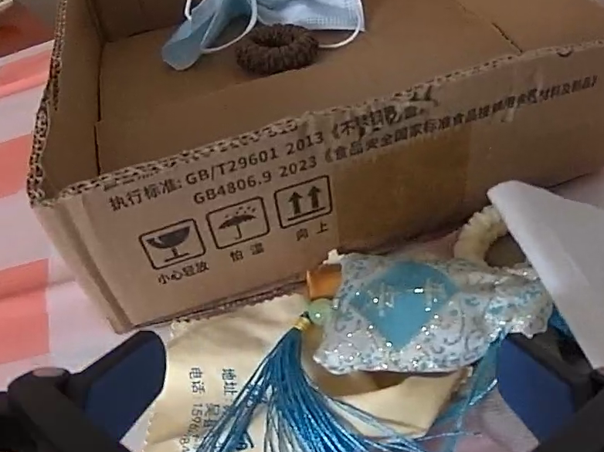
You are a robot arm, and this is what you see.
Q1. The brown scrunchie seen at column 277, row 48 — how wide is it in reality? (Unit: cm)
A1. 4.7

Q2. As seen in the photo, which lies farther from the camera: the cardboard box seen at column 183, row 190 or the light blue face mask seen at column 320, row 6?
A2. light blue face mask

